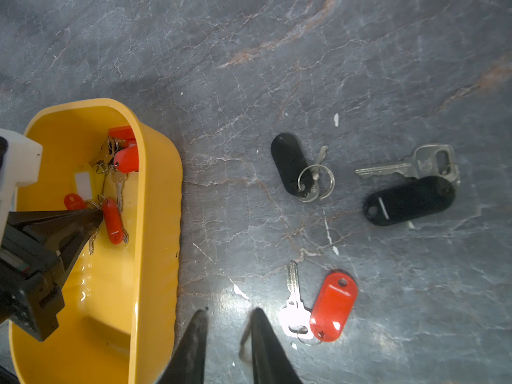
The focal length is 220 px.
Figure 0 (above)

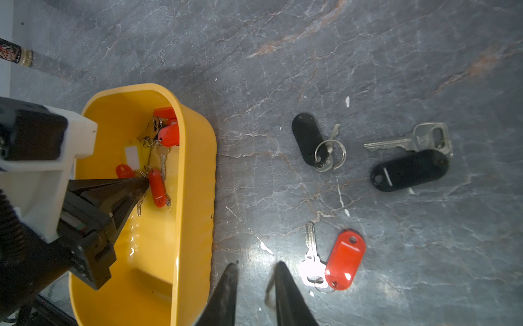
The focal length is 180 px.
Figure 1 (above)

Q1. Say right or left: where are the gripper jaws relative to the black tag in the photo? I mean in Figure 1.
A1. Left.

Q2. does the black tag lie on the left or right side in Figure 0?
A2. Right.

